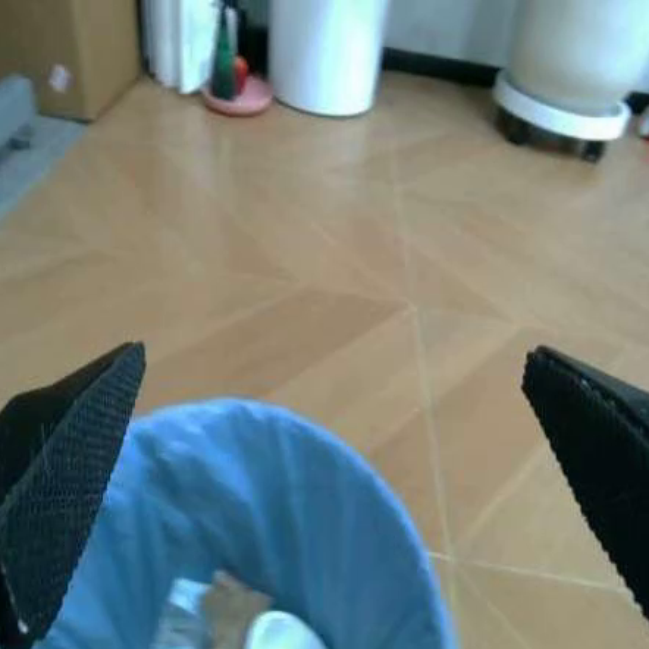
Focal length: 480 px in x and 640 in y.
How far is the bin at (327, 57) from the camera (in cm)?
143.6
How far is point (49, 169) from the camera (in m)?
1.06
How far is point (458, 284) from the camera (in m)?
0.94
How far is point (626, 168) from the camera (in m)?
1.46
